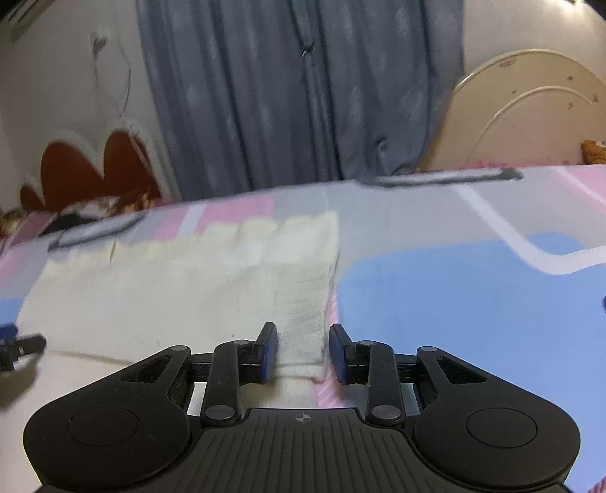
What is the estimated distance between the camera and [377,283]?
0.617ft

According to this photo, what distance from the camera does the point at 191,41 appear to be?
773 millimetres

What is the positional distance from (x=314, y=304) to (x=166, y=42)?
1.222 metres

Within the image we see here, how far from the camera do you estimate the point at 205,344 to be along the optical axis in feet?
0.550

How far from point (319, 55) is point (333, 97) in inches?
7.23

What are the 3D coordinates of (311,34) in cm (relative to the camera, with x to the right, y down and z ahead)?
(2.5, -85.9, 79.7)

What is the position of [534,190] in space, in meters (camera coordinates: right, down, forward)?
(0.290, -0.091, 0.256)

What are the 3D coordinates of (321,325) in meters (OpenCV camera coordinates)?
(0.010, 0.037, 0.165)

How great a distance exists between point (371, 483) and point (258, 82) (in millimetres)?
1163

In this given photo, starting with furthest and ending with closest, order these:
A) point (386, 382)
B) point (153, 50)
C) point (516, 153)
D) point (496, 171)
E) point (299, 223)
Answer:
point (516, 153)
point (153, 50)
point (496, 171)
point (299, 223)
point (386, 382)

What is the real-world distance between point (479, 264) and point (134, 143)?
1395mm

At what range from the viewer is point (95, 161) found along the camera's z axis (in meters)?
1.097

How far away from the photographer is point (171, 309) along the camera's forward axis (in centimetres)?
20.0

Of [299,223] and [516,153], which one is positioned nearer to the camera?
[299,223]

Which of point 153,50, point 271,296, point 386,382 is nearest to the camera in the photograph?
point 386,382

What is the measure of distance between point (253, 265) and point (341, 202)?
0.126 m

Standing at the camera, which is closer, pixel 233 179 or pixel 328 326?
pixel 328 326

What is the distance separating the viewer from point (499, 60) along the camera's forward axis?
74.6cm

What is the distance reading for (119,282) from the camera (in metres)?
0.242

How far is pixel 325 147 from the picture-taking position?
41.69 inches

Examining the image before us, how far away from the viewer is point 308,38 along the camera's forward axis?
0.807m

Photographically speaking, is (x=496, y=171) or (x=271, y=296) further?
(x=496, y=171)

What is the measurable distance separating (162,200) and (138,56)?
748 mm
